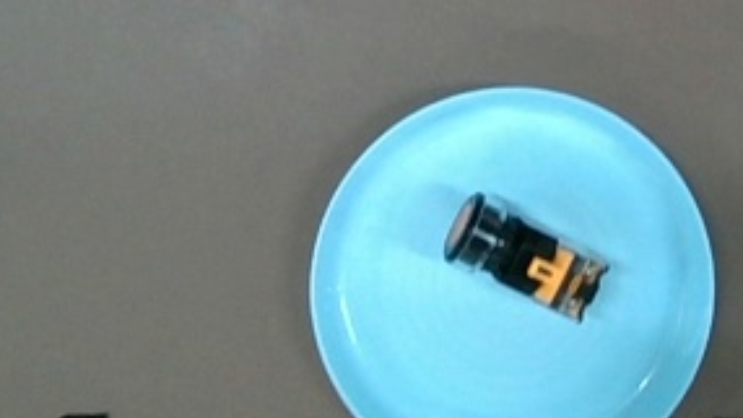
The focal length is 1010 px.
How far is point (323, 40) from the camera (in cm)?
48.2
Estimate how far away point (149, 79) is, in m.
0.482
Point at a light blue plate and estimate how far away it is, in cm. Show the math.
Pixel: (484, 388)
Edges: (313, 289), (713, 289)
Apparent span = 713 - 313 = 400 px
Physical span: about 18.5 cm
Depth = focal length * physical span / apparent span = 1010 * 18.5 / 400 = 46.7 cm
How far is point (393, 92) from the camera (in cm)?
48.2
